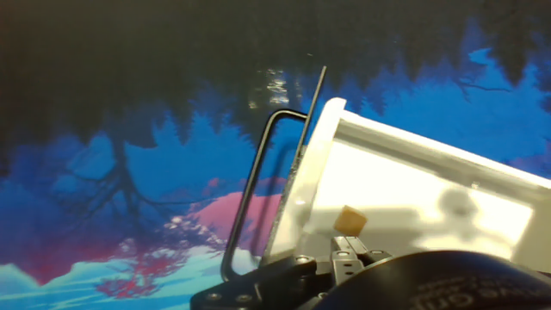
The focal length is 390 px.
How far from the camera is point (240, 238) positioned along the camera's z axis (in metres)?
0.433

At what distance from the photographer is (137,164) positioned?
43.2 centimetres

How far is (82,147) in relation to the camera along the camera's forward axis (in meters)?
0.432

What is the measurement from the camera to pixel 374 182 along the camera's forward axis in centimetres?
32.2

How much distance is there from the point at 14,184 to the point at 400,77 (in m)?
0.444

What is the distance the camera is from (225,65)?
424 millimetres

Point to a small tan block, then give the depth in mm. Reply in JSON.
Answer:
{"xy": [349, 220], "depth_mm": 311}

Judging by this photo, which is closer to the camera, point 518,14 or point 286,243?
point 286,243

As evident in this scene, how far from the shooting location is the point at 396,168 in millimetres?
323

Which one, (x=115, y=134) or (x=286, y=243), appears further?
(x=115, y=134)

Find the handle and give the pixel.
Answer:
[250, 191]

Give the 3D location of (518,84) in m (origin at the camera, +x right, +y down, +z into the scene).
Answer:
(0.255, -0.077, 0.420)

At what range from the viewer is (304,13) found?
42.1cm

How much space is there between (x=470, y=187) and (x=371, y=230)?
0.090 metres

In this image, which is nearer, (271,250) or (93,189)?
(271,250)

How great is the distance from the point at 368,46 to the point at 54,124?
1.160 ft

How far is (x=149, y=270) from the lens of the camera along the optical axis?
0.437 metres

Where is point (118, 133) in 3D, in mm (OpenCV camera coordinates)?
(-179, -25, 431)

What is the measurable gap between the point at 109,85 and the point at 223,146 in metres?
0.140
